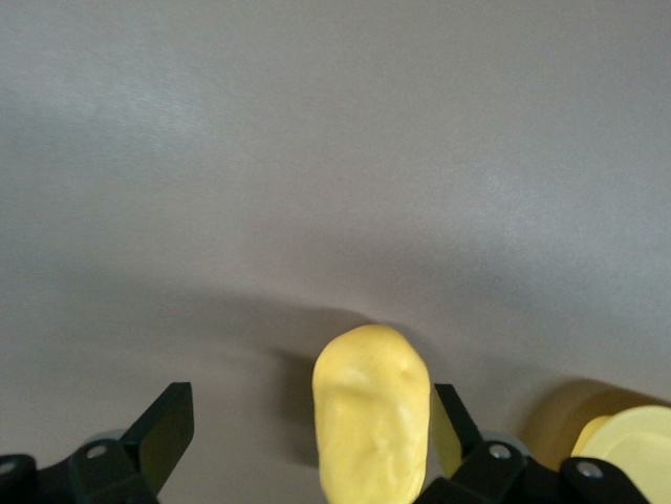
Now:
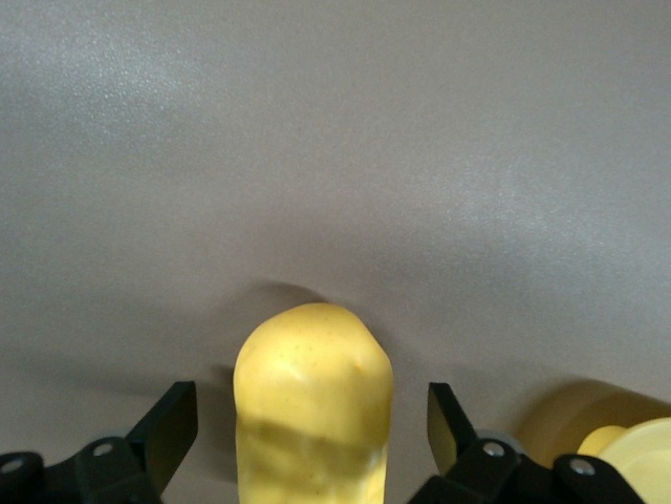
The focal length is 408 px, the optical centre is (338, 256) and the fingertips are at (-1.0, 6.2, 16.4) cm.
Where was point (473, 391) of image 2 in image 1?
[490, 390]
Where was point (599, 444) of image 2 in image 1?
[592, 431]
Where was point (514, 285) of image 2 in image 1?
[521, 299]
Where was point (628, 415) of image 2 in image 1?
[618, 407]
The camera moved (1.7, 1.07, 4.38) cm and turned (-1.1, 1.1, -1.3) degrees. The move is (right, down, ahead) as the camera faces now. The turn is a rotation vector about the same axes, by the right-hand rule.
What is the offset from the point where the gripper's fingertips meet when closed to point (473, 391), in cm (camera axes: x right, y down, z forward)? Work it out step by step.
Same point in image 1: (490, 390)
Lens distortion: small
With the camera's turn undone = (490, 390) rotated by (1.1, -1.1, 1.3) degrees = (477, 384)
Parallax in y = 384 − 391 = -7 px, too small to triangulate
Depth ≈ 17.4 cm
Right of the camera = (x − centre x) × depth ÷ focal length = (473 − 338) × 17.4 ÷ 408 = 5.8 cm
Down from the camera = (y − centre y) × depth ÷ focal length = (391 − 256) × 17.4 ÷ 408 = 5.8 cm
From the fingertips = (right, down, depth) − fingertips = (5.8, 5.8, 17.4) − (-1.0, 6.2, 16.4) = (6.8, -0.4, 1.0) cm
Between the fingers? no
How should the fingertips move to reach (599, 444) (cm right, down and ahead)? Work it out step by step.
Same point in image 1: (592, 431)
Lens distortion: small, but the parallax is too slight for a reliable depth
Depth ≈ 16.3 cm
Right of the camera = (x − centre x) × depth ÷ focal length = (599 − 338) × 16.3 ÷ 408 = 10.4 cm
Down from the camera = (y − centre y) × depth ÷ focal length = (444 − 256) × 16.3 ÷ 408 = 7.5 cm
From the fingertips = (right, down, depth) − fingertips = (10.4, 7.5, 16.3) − (-1.0, 6.2, 16.4) = (11.4, 1.3, -0.1) cm
Between the fingers? no
